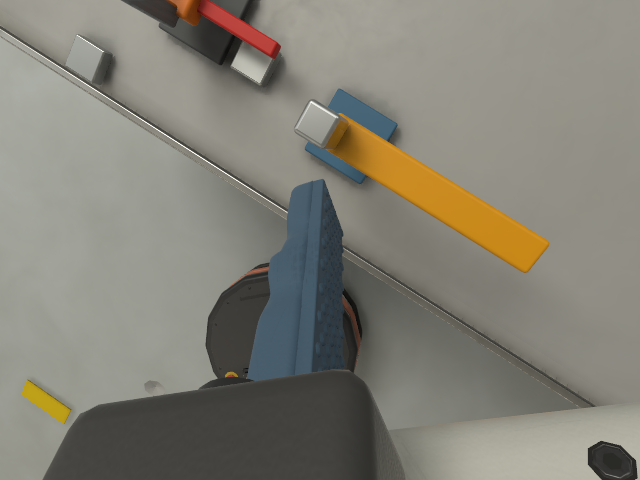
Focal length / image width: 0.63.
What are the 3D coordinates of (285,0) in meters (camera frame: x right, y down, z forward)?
(-0.045, -0.310, 0.528)

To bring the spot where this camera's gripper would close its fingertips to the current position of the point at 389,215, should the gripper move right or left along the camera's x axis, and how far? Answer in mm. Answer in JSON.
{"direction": "right", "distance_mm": 90}

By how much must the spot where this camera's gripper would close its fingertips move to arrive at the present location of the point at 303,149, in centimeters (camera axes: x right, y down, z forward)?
(-2.8, -11.2, 42.5)

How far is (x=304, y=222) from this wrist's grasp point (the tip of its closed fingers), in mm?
25

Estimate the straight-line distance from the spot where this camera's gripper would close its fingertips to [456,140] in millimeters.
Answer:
437

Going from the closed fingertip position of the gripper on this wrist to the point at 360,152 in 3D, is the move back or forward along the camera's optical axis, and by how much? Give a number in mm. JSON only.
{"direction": "forward", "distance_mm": 232}

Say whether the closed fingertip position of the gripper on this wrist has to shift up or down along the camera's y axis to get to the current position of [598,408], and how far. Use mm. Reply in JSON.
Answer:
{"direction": "down", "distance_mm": 32}

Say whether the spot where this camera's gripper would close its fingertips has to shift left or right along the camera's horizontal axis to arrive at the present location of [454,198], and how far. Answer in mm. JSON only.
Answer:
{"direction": "right", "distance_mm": 113}

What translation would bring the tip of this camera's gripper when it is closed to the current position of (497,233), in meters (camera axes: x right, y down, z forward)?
(0.151, 0.006, 0.223)

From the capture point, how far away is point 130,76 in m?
0.588

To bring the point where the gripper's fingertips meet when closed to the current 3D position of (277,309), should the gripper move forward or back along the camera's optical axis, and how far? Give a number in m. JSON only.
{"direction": "back", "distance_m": 0.047}

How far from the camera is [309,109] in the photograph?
31.7 centimetres

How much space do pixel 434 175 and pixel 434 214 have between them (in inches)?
1.36

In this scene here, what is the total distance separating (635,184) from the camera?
19.43 inches

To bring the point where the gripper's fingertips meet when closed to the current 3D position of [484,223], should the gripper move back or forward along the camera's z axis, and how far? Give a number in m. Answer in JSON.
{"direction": "forward", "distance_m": 0.223}

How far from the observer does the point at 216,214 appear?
1.495m

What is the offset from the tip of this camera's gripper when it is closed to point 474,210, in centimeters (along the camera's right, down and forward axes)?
(13.1, -1.4, 22.3)

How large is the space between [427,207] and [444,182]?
26 mm

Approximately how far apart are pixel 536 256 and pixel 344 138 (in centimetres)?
19.8

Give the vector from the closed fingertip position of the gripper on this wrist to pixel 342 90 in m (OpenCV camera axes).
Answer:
(0.023, -0.179, 0.384)
